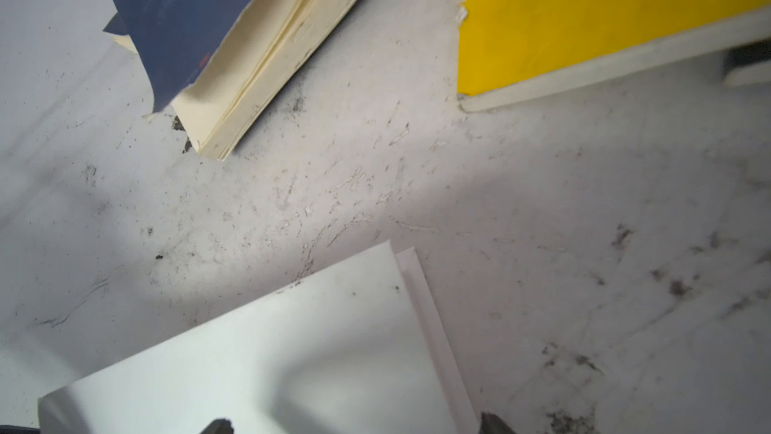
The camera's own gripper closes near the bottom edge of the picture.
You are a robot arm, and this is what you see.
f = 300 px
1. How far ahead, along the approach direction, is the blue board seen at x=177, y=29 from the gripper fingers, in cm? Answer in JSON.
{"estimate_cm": 13.4}
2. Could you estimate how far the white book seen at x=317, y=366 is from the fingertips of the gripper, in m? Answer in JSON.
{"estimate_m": 0.021}
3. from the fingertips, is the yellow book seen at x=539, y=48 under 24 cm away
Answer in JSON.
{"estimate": true}
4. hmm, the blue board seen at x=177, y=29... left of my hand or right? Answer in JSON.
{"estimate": "left"}
